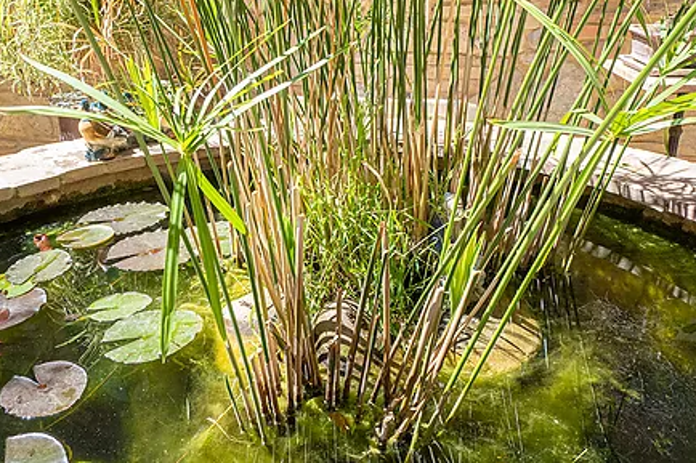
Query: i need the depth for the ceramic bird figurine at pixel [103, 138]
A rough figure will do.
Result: 2.09 meters
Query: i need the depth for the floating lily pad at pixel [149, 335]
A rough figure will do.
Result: 1.53 meters
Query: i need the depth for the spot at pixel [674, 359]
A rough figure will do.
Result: 1.45 meters
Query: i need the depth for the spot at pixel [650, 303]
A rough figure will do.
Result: 1.60 meters
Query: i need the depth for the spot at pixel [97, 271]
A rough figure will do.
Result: 1.76 meters
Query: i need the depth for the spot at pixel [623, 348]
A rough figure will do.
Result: 1.49 meters
